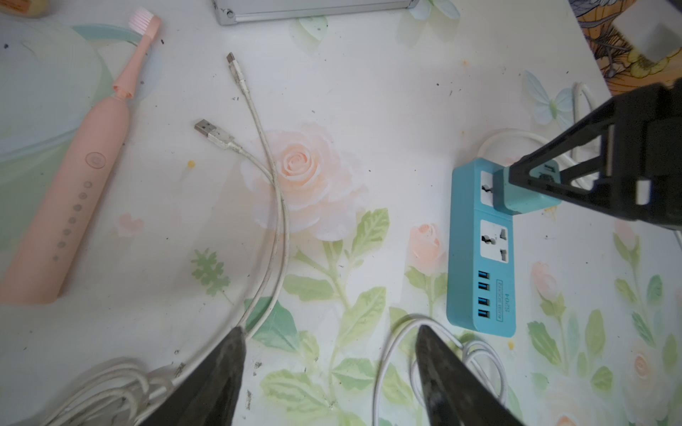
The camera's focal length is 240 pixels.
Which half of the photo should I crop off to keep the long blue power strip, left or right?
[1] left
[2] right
1
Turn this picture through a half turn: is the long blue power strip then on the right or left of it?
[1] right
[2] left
2
